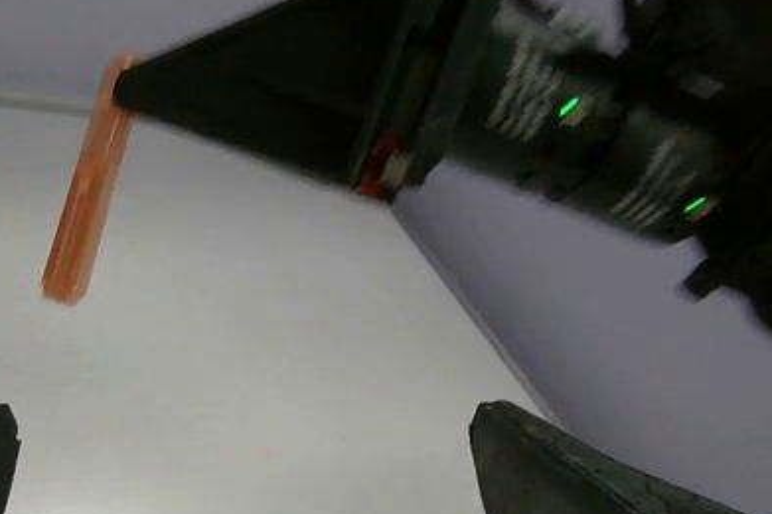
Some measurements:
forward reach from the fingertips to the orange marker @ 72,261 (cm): 10
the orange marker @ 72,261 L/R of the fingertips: left
